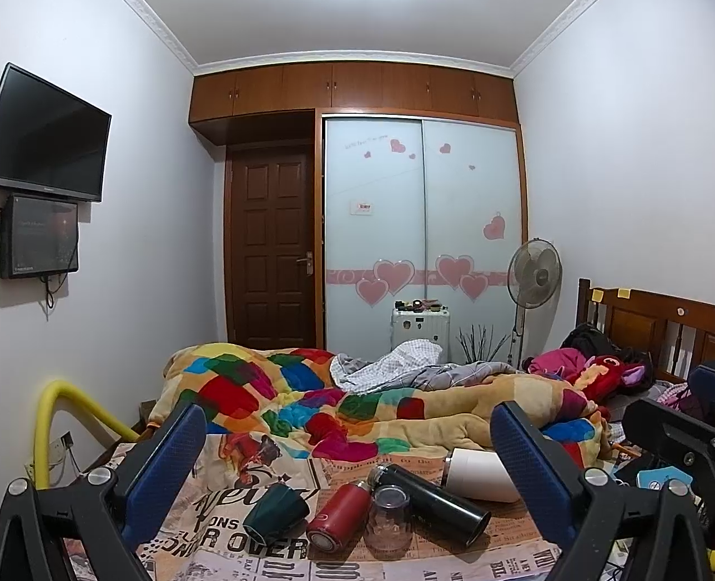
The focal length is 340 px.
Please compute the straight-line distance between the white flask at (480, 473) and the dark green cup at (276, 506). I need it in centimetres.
31.2 centimetres
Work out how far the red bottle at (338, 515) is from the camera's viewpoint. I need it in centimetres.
39.3 centimetres
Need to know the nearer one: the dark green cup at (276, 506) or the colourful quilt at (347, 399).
the dark green cup
